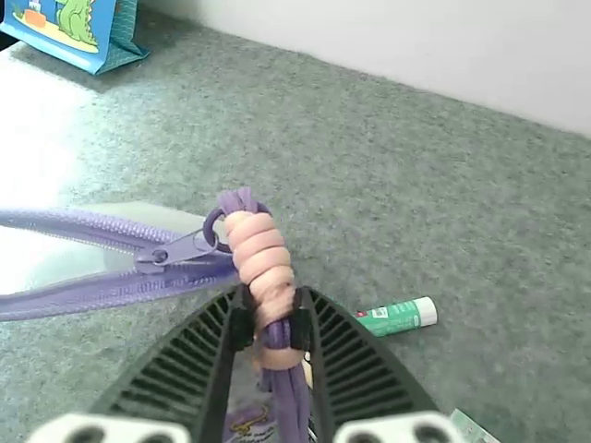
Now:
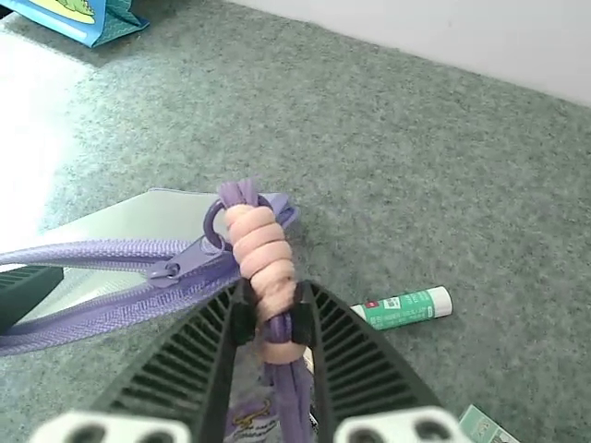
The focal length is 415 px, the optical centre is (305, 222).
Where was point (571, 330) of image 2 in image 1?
[550, 338]
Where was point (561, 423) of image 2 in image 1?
[543, 425]
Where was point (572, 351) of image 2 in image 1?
[551, 357]
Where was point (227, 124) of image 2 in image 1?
[223, 146]
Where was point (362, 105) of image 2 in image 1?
[351, 129]
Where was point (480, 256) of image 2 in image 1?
[463, 268]
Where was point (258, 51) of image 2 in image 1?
[253, 78]
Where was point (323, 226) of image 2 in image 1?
[314, 241]
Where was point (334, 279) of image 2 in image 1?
[325, 290]
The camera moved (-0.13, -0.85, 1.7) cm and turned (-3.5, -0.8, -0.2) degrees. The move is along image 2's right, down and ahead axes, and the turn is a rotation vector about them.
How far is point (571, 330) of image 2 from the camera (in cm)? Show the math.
In image 1: (550, 338)
Lens distortion: small
With the camera's turn undone = (550, 338) rotated by (3.5, 0.8, 0.2) degrees = (554, 313)
Parallax in x = 554 - 571 = -17 px
Pixels from centre = 554 - 305 = 249 px
Depth = (focal length * move right - pixels from centre * move ahead) / parallax = (415 * (-0.13) - 249 * 1.7) / (-17) = (-53.95 - 423.3) / (-17) = -477.25 / (-17) = 28.1 cm
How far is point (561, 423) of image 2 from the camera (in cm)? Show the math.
In image 1: (543, 425)
Lens distortion: small
With the camera's turn undone = (543, 425) rotated by (3.5, 0.8, 0.2) degrees = (543, 397)
Parallax in y = 397 - 423 = -26 px
Pixels from centre = 397 - 222 = 175 px
Depth = (focal length * move down - pixels from centre * move ahead) / parallax = (415 * (-0.85) - 175 * 1.7) / (-26) = (-352.75 - 297.5) / (-26) = -650.25 / (-26) = 25.0 cm
